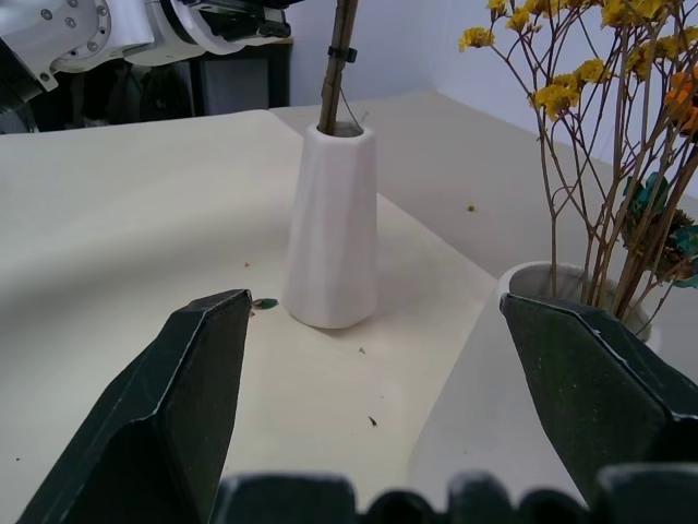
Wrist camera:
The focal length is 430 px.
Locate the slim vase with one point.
<331, 229>
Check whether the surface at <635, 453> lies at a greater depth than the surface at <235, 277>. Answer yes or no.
No
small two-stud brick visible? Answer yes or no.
No
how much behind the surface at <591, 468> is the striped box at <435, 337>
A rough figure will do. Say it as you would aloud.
Not in frame
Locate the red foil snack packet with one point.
Not found
